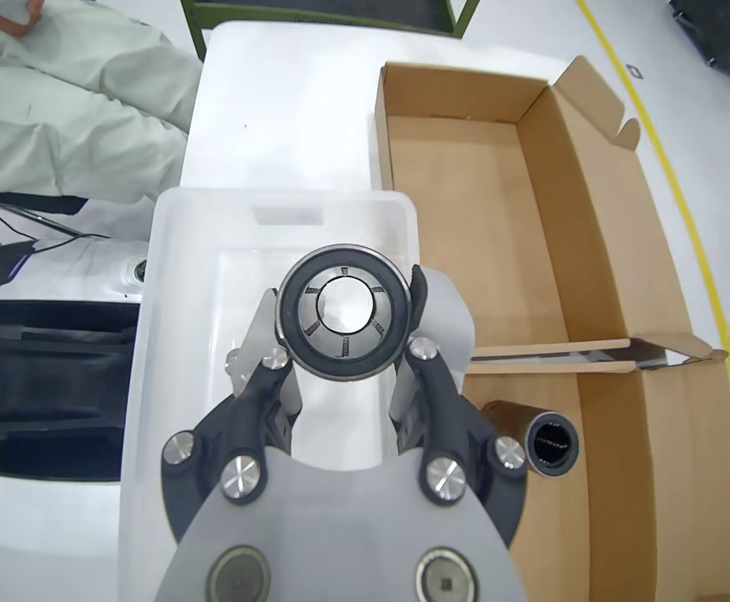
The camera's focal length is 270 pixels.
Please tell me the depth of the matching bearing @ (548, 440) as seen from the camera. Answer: 0.224 m.
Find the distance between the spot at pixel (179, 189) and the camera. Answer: 0.200 m.
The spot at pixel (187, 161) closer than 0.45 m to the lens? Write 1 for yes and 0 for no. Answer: 1
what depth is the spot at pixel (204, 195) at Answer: 0.205 m.
